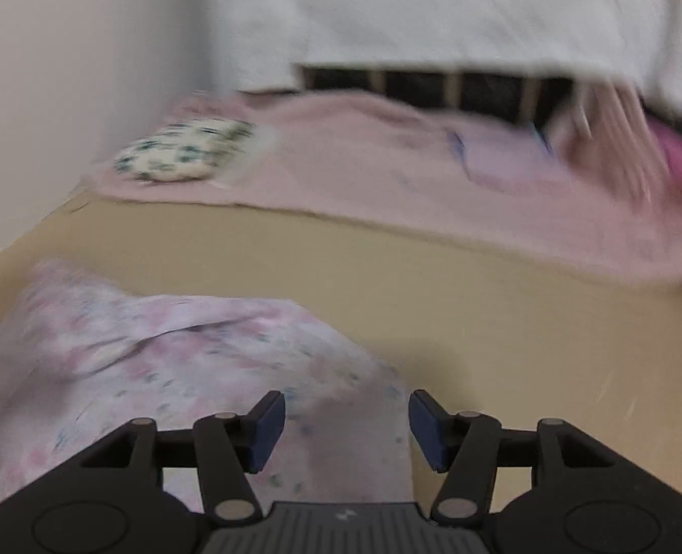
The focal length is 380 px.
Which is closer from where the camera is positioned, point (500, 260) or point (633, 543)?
point (633, 543)

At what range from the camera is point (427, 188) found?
444 mm

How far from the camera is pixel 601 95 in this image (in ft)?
1.271

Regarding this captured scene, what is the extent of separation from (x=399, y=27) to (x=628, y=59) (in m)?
0.330

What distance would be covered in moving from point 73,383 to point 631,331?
0.443 m

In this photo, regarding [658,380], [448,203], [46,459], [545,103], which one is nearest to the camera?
[46,459]

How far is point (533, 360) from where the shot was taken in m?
0.255

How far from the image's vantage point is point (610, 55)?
341 mm

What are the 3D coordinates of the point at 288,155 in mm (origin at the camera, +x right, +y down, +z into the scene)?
(-65, -152, 458)

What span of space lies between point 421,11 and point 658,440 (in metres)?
0.578

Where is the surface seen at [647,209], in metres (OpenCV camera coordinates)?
(0.390, -0.097, 0.369)

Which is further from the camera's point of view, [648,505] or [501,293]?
[501,293]

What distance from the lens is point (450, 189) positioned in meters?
0.447

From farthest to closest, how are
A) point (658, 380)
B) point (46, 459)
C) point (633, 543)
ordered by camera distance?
point (658, 380) → point (46, 459) → point (633, 543)

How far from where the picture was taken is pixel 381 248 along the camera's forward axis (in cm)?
36.8

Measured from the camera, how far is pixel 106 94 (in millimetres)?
501

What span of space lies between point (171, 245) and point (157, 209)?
0.104 metres

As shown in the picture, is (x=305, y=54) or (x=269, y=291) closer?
(x=269, y=291)

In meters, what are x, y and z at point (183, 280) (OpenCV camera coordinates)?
(-0.147, 0.001, 0.337)

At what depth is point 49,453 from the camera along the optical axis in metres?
0.159

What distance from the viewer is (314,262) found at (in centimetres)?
35.2

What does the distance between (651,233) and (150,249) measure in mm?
583

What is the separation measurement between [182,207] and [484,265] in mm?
359
